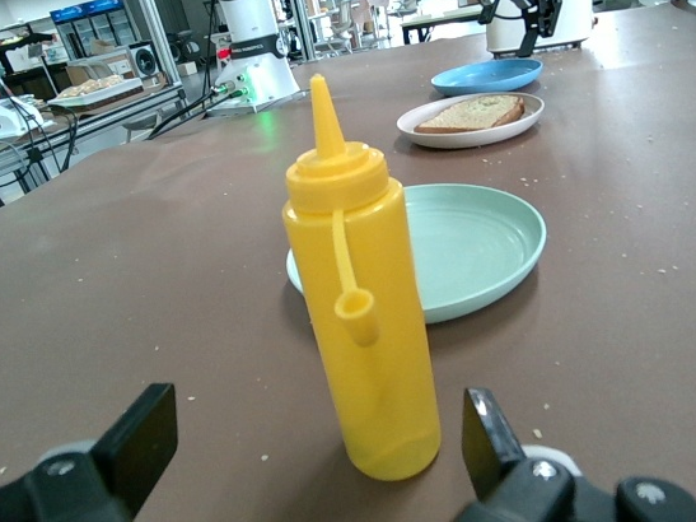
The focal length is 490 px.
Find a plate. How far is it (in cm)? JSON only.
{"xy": [476, 236], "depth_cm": 40.3}
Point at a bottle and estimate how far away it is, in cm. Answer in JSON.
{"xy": [344, 210], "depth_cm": 17.3}
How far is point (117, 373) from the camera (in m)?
0.339
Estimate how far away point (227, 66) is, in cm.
114.0
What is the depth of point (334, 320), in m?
0.193
